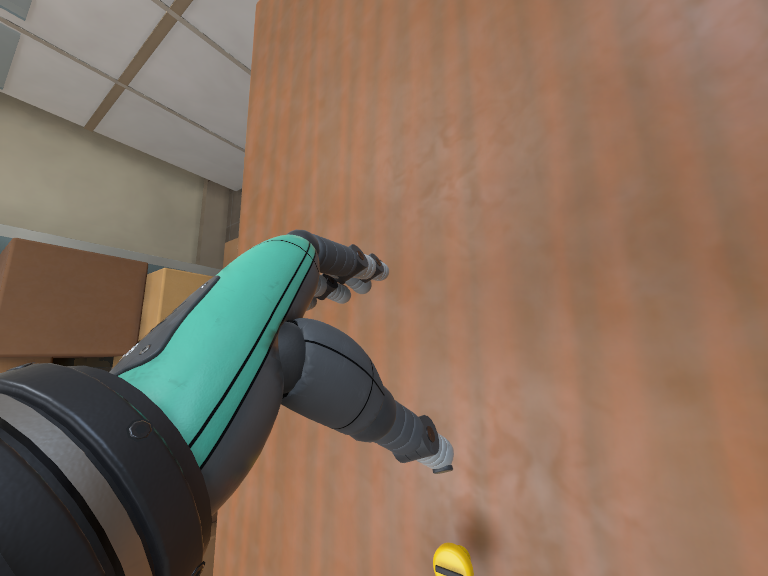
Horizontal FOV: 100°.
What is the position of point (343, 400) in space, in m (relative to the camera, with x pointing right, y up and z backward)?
(-0.013, -0.036, -0.103)

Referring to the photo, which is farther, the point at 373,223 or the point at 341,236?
the point at 341,236

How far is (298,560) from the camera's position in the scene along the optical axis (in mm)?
435

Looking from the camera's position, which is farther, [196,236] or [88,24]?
[196,236]

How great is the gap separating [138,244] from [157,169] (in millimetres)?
583

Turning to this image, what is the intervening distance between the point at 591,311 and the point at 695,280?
0.241 ft

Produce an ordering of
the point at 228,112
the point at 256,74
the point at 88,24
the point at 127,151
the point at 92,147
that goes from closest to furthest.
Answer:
the point at 256,74
the point at 88,24
the point at 228,112
the point at 92,147
the point at 127,151

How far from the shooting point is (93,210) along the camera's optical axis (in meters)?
1.98

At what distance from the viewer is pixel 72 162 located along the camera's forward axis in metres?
1.93

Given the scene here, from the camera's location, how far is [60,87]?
5.209ft

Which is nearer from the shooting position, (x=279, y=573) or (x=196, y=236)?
(x=279, y=573)

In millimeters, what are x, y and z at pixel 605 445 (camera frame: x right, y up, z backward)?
(184, -131, -267)

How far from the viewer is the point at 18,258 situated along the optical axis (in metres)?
1.23

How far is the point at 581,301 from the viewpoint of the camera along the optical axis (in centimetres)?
29.3

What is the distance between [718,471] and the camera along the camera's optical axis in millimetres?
229

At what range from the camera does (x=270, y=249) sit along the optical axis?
0.12 metres

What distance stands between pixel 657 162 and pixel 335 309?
15.25 inches

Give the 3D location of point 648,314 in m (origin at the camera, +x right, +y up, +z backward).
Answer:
(0.218, -0.022, -0.265)

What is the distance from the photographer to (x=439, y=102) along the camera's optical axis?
1.378 ft

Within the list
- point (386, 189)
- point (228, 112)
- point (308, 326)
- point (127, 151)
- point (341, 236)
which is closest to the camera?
point (308, 326)

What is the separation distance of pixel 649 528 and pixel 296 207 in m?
0.57

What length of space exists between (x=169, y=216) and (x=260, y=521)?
96.71 inches

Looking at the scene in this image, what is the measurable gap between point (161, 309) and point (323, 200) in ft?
4.29
